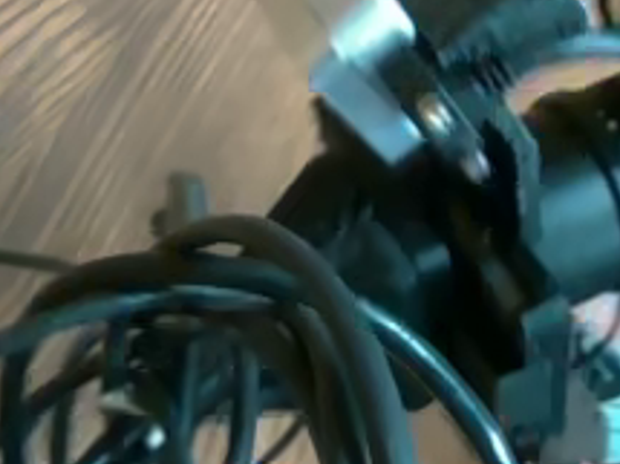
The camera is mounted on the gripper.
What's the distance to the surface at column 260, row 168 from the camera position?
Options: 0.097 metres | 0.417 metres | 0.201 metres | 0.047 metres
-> 0.417 metres
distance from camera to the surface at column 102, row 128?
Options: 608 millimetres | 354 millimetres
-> 354 millimetres
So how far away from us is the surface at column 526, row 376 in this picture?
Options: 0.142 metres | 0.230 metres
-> 0.230 metres
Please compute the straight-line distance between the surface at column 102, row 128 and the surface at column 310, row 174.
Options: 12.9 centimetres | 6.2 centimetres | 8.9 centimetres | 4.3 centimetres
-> 12.9 centimetres
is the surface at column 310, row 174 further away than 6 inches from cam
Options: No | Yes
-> Yes
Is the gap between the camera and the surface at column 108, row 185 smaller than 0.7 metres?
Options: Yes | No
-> Yes
